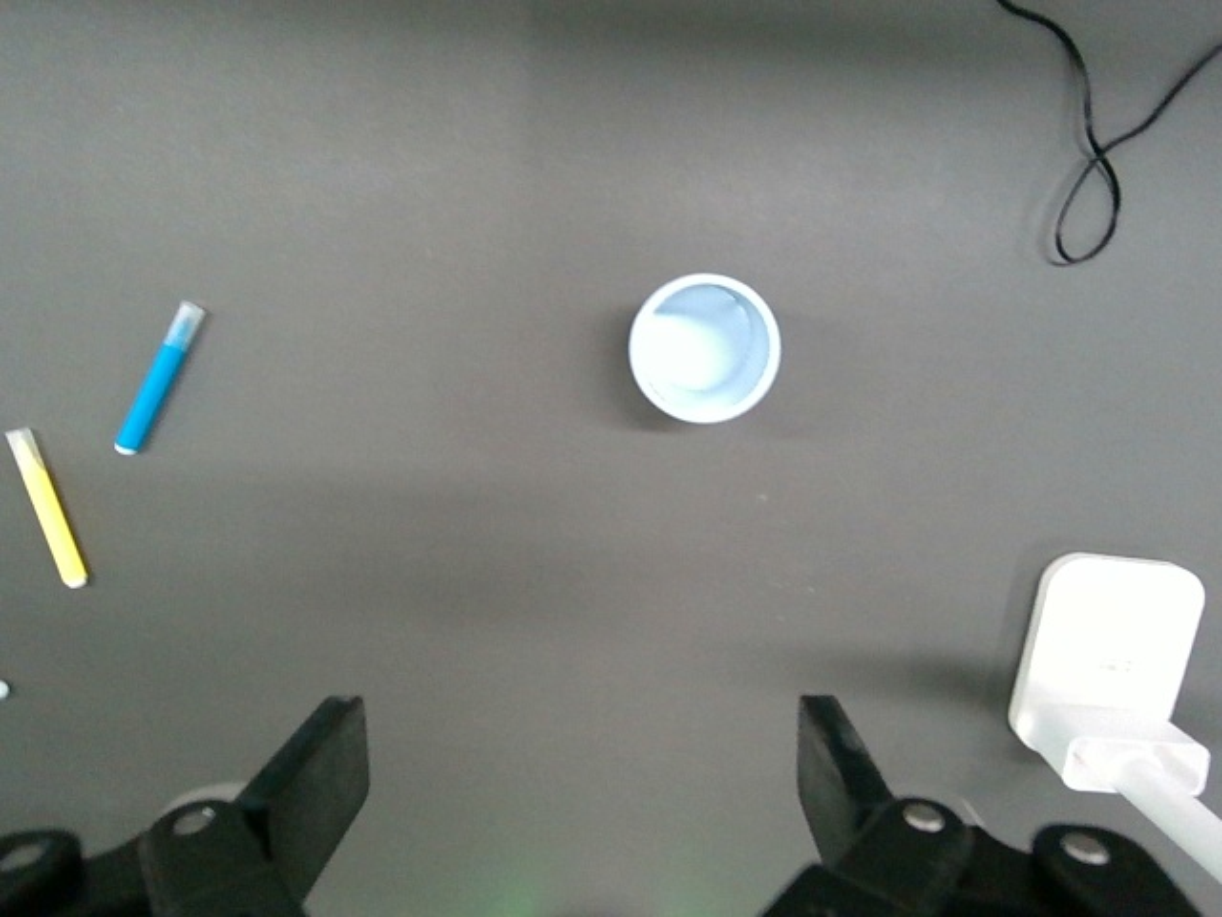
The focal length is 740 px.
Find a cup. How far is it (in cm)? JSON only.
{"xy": [707, 335], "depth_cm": 54.0}
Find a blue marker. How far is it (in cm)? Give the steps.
Pixel: (184, 325)
Endpoints: (124, 453), (195, 304)
Span in pixels = √((195 - 124)² + (453 - 304)²) = 165 px
Physical span ≈ 13.1 cm
Depth = focal length × physical span / span in pixels = 740 × 13.1 / 165 = 58.8 cm
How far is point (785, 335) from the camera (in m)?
0.544
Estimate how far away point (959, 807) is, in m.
0.631
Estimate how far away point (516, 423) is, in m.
0.567
